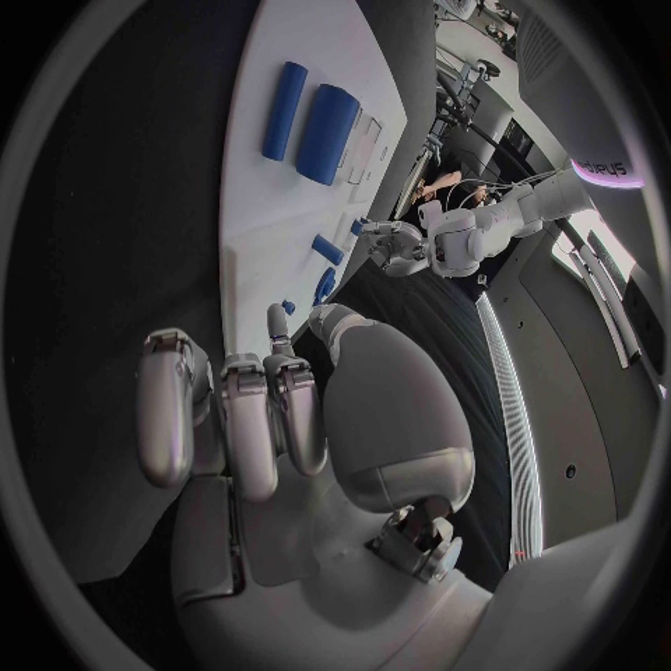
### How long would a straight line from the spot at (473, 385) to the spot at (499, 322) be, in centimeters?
I'd say 133.3 cm.

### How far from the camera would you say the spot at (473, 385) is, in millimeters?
It's about 1260 mm away.

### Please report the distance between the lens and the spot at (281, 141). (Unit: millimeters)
Estimated at 91 mm.

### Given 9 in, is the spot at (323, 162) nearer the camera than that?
Yes

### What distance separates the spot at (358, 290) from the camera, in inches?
I'd estimate 46.0 in.

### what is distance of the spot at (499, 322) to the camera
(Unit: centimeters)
Roughly 189.4 cm.

